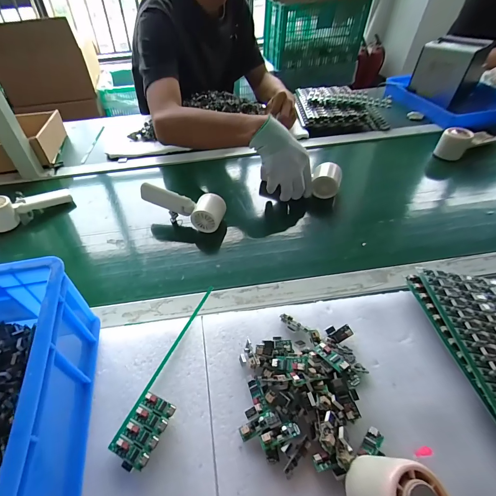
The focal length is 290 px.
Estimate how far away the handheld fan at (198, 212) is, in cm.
56.7
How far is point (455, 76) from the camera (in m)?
0.775
